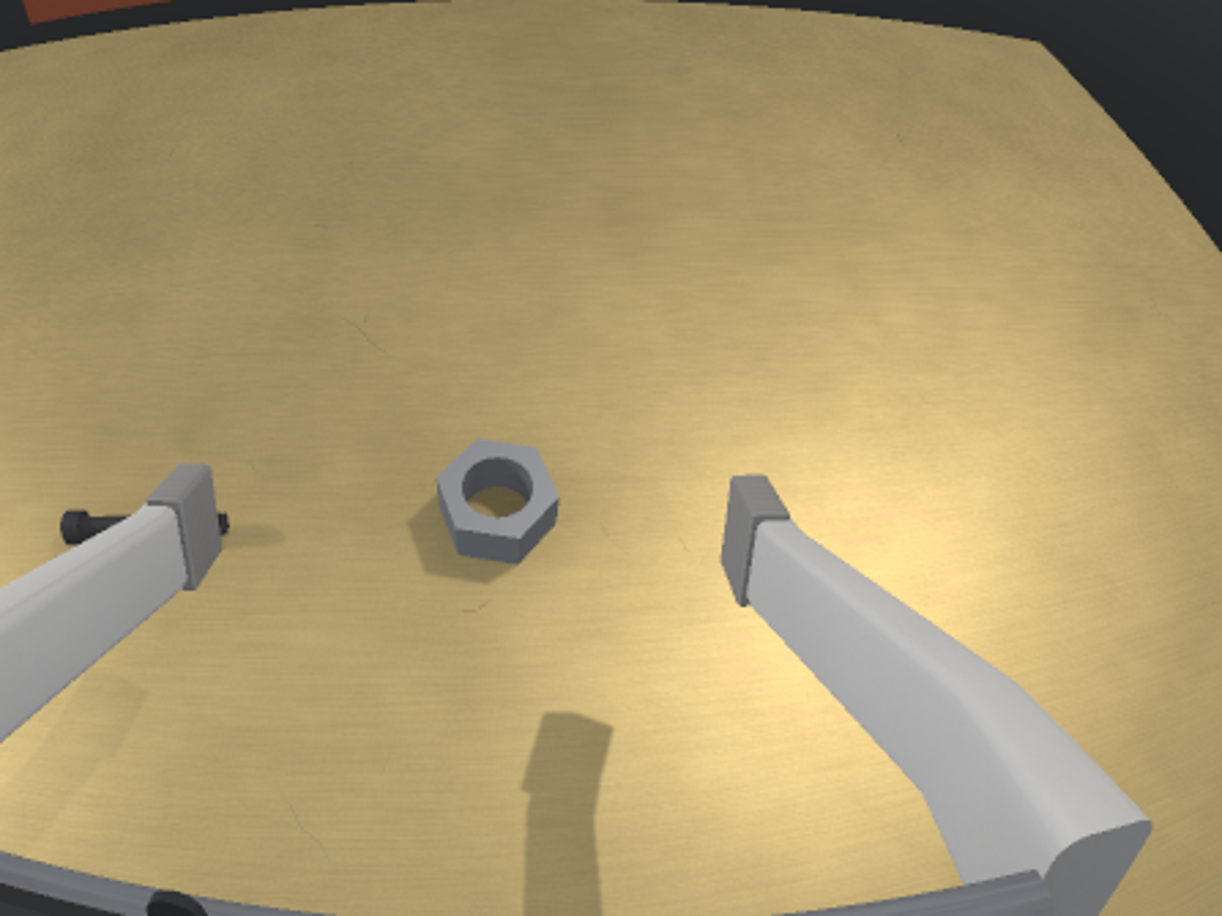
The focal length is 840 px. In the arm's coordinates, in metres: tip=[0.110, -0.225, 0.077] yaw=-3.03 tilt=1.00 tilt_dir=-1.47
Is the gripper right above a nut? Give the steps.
Nut: pixel (507, 474)
Spot straight below the gripper: (472, 625)
Error right in the image ≈ 0.006 m
Error up in the image ≈ 0.038 m
Image right, in the arm's axes = (cos(yaw), sin(yaw)) = (cos(-3.03), sin(-3.03)) = (-0.994, -0.111)
Image up, in the arm's axes = (-sin(yaw), cos(yaw)) = (0.111, -0.994)
Move = error right × image right + error up × image up = 0.006 × (-0.994, -0.111) + 0.038 × (0.111, -0.994) = (-0.002, -0.038) m
New position = tip + move = (0.110, -0.225) + (-0.002, -0.038) = (0.108, -0.263) m
Distance to move = √((-0.002)² + (-0.038)²) = 0.038 m
Lined up (within 0.02 m)? 0.038 ≥ 0.02, so no
